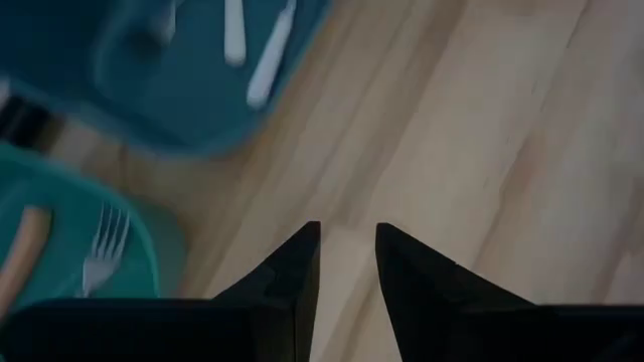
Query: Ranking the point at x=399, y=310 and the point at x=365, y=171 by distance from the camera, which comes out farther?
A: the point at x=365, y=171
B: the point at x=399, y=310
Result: A
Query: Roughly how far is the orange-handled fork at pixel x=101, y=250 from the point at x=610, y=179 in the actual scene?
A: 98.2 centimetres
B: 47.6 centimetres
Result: B
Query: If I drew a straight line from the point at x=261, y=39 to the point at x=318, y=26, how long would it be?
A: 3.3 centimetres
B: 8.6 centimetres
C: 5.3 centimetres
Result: C
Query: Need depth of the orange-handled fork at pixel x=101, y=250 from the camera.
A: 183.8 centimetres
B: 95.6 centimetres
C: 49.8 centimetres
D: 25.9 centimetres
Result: D
